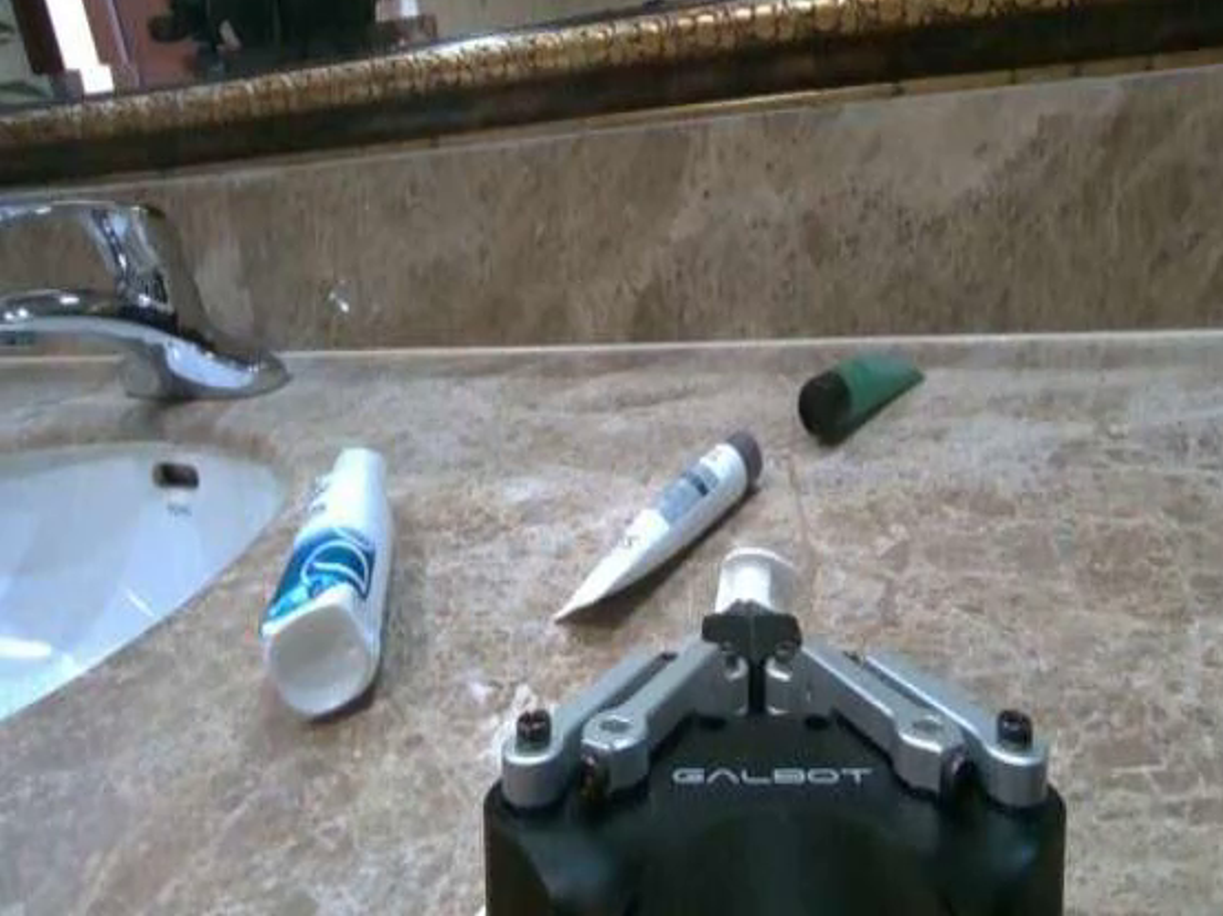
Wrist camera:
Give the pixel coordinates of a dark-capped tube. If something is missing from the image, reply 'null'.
column 658, row 519
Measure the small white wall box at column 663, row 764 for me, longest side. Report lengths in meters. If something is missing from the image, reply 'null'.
null
